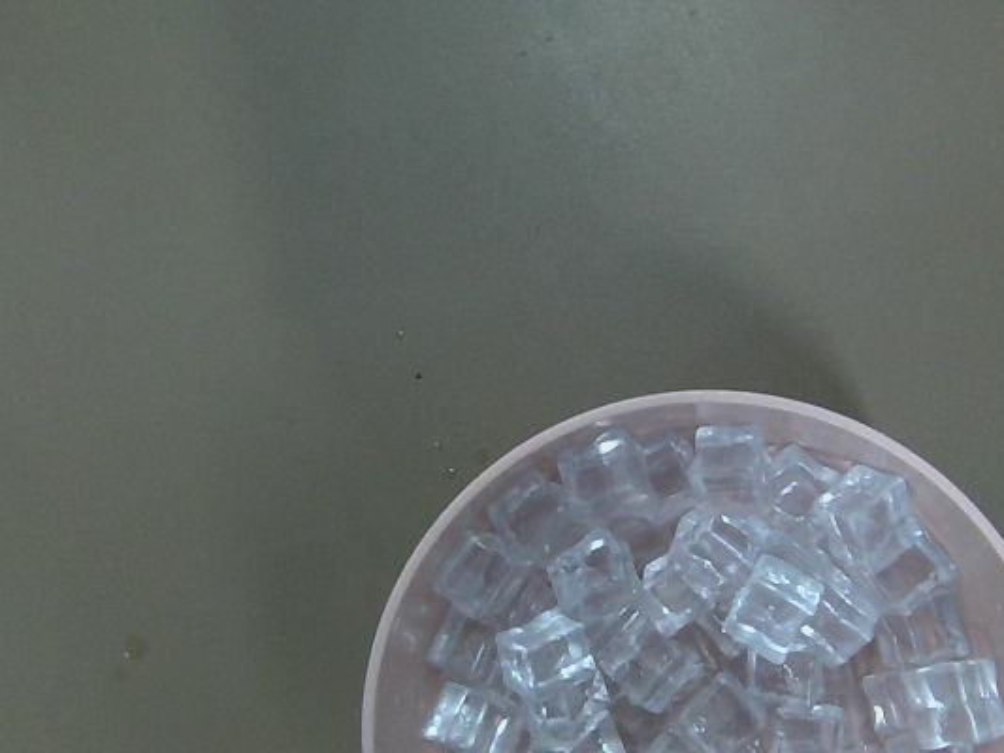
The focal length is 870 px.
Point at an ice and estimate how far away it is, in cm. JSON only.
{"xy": [773, 610], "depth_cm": 27.7}
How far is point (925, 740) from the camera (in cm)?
27.6
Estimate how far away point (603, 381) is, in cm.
34.0
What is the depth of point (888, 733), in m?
0.287
